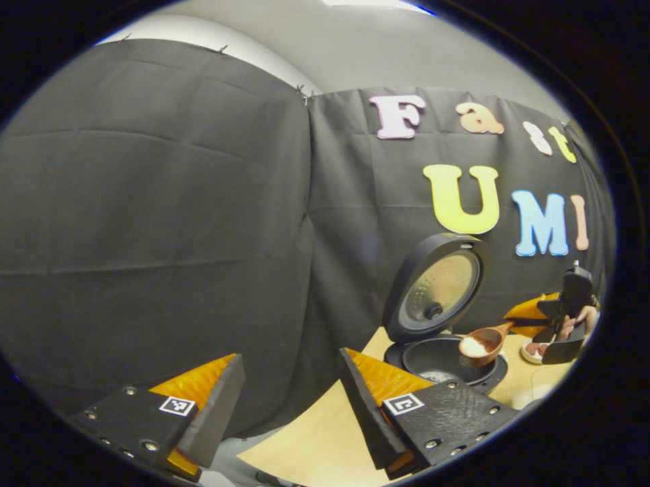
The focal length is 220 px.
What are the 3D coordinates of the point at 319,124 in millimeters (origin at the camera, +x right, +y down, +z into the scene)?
(-5, -769, 1066)

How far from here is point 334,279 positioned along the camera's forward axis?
0.981 metres

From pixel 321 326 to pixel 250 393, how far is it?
0.509m

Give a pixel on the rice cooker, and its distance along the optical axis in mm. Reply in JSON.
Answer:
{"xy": [445, 358], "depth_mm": 362}

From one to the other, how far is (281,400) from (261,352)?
1.344 feet

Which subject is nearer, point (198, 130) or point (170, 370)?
point (170, 370)

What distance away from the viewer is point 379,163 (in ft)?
3.077

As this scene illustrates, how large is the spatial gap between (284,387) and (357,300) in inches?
23.84

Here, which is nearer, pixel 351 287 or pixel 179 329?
pixel 179 329

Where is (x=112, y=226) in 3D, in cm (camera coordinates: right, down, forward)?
(-50.8, -5.3, 33.2)

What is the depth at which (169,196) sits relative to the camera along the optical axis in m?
0.476

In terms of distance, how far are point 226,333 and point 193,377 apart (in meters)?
0.629

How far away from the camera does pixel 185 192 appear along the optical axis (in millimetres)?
521

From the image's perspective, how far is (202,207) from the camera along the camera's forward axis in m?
0.572

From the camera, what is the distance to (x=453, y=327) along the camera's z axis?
2.537 ft

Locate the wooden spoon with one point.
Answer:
(483, 343)

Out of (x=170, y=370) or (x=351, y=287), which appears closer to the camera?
(x=170, y=370)

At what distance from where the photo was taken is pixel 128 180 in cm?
36.1

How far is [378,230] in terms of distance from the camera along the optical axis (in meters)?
0.920
